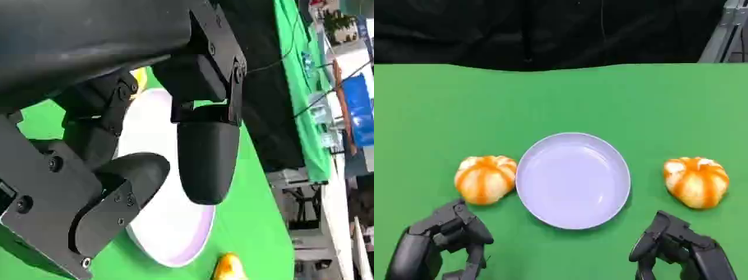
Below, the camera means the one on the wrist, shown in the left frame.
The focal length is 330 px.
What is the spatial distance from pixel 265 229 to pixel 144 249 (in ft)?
1.312

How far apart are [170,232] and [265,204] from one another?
36.0cm

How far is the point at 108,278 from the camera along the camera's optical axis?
0.908 ft

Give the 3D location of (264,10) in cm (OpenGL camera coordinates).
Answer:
(22.4, 37.8, -92.3)

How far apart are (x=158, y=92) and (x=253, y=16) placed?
0.688 metres

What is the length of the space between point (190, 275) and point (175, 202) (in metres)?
0.088

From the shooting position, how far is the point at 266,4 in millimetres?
913

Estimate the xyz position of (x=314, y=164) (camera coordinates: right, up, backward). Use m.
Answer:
(0.465, -0.091, -1.170)

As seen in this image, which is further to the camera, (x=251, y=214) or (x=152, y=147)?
(x=251, y=214)

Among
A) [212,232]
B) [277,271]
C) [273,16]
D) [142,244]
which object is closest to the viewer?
[142,244]

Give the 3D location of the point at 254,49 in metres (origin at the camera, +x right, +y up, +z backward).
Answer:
(0.209, 0.284, -0.993)

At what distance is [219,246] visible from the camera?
1.511 ft

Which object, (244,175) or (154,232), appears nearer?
(154,232)

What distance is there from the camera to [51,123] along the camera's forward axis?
0.262 meters

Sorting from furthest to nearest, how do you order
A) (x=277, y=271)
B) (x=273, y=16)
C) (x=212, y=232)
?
(x=273, y=16) > (x=277, y=271) > (x=212, y=232)

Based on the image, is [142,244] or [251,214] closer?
[142,244]

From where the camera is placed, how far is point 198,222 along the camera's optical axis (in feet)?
1.370

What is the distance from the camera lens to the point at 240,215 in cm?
54.7

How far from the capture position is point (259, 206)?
0.634 m

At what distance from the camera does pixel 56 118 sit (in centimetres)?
26.7

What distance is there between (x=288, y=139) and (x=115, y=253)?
0.957 meters

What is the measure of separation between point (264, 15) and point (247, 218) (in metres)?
0.632

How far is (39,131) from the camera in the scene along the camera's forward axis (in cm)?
25.0
